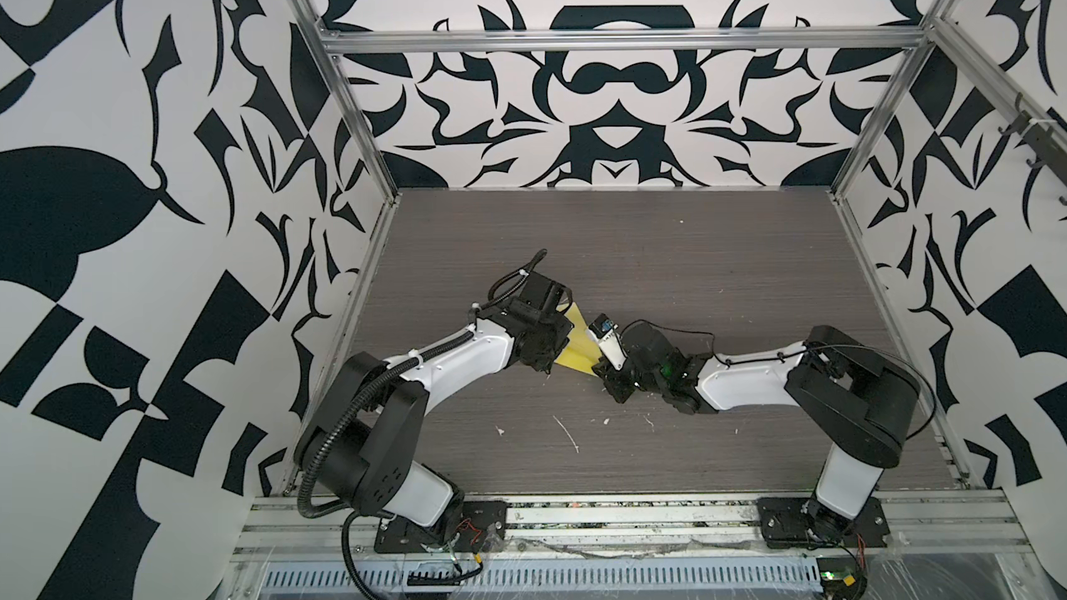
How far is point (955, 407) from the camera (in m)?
0.896
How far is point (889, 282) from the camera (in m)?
1.090
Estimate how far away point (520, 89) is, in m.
1.063
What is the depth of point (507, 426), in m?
0.861
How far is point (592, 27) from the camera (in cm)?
97.1
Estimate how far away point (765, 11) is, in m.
0.937
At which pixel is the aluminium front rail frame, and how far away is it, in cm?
(977, 525), 77.6 cm
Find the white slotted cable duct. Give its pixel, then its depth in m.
(738, 574), 0.717 m
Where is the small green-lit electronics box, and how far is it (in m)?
(839, 577), 0.726 m
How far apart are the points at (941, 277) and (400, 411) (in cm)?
98.6
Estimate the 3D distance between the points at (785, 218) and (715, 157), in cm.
24.3
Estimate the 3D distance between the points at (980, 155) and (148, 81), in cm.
126.2
